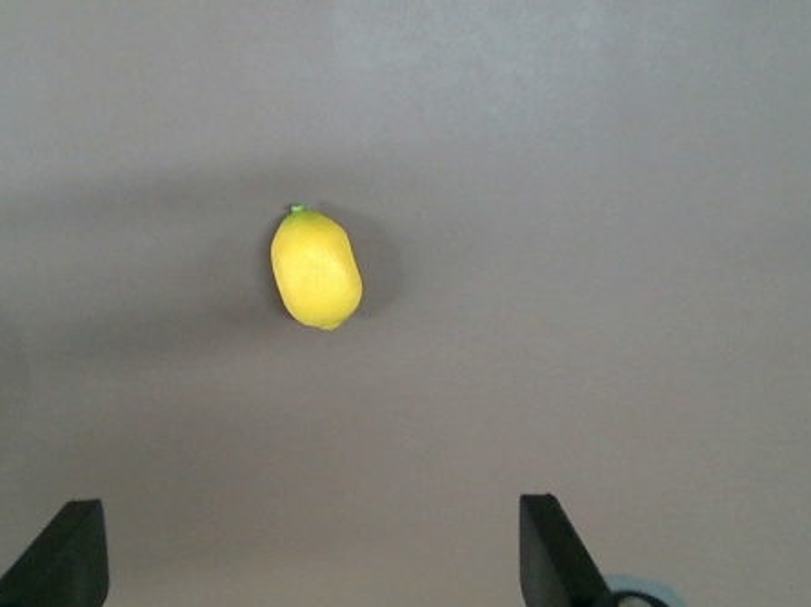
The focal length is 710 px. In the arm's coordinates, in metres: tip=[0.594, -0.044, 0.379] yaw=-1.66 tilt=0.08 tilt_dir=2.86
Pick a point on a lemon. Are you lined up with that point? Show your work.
Lemon: at (313, 264)
Where the gripper would land: (347, 238)
Error right in the picture ≈ -0.023 m
Error up in the picture ≈ -0.013 m
Picture right, in the arm's axes = (cos(yaw), sin(yaw)) = (cos(-1.66), sin(-1.66)) = (-0.089, -0.996)
Picture up, in the arm's axes = (-sin(yaw), cos(yaw)) = (0.996, -0.089)
Move = error right · picture right + error up · picture up = -0.023 · (-0.089, -0.996) + (-0.013) · (0.996, -0.089) = (-0.011, 0.024) m
New position = tip + move = (0.594, -0.044) + (-0.011, 0.024) = (0.583, -0.020) m
Length of the move = √((-0.011)² + 0.024²) = 0.026 m
Lined up (within 0.02 m)? 0.026 ≥ 0.02, so no
